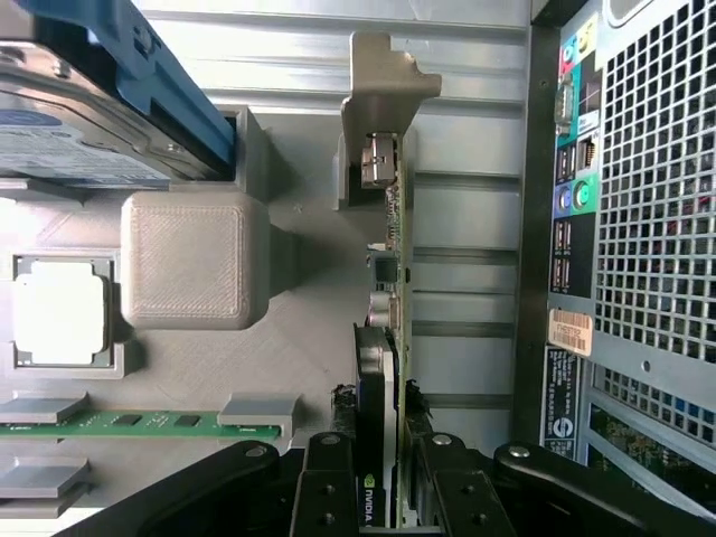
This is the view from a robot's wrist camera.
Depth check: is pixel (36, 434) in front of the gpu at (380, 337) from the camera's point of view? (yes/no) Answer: no
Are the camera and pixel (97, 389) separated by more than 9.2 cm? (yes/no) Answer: yes
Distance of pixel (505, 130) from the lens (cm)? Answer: Approximately 23.5 cm.
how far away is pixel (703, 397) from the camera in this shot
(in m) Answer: 0.125 m, roughly.
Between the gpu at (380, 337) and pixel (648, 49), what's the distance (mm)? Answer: Best guess: 139 mm.
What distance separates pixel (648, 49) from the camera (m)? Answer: The camera is 0.154 m from pixel (648, 49).
